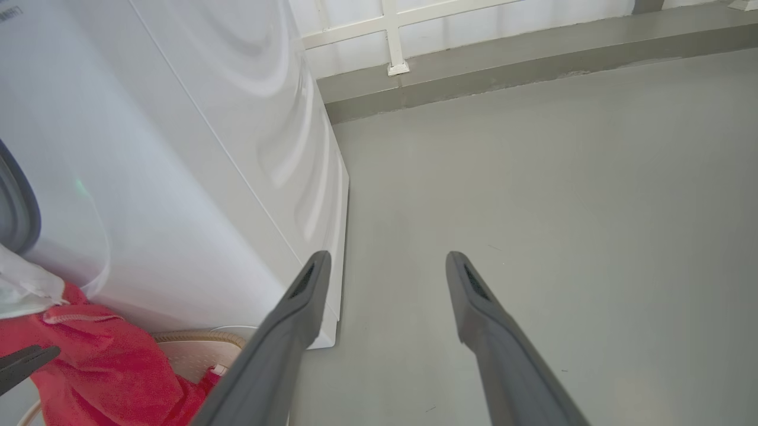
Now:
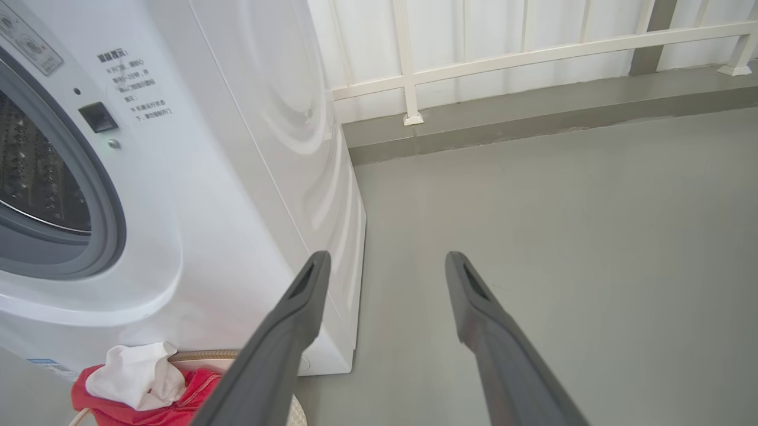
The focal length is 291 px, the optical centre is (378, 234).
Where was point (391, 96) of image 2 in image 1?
[373, 42]
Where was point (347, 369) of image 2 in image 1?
[330, 343]
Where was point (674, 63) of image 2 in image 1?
[680, 1]
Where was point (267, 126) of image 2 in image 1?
[193, 46]
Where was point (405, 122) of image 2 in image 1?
[389, 71]
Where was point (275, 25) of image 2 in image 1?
out of view
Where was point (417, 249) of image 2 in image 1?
[405, 210]
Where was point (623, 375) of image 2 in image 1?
[631, 337]
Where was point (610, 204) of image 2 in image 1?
[614, 153]
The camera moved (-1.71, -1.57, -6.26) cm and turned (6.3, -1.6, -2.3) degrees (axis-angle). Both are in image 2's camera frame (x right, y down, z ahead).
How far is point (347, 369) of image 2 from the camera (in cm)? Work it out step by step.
Same point in image 1: (330, 343)
Lens distortion: small
Without the rotation = (330, 343) rotated by (-6.3, 1.6, 2.3) degrees = (331, 379)
Disparity in x = 331 - 347 = -16 px
Pixels from centre = 331 - 378 = -47 px
Depth = (focal length * move right - pixels from centre * move ahead) / disparity = (291 * (-1.71) - (-47) * (-6.26)) / (-16) = (-497.61 - 294.22) / (-16) = -791.83 / (-16) = 49.5 cm
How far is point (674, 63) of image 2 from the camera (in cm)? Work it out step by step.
Same point in image 1: (680, 1)
Lens distortion: too large to triangulate
Estimated depth ≈ 105.8 cm
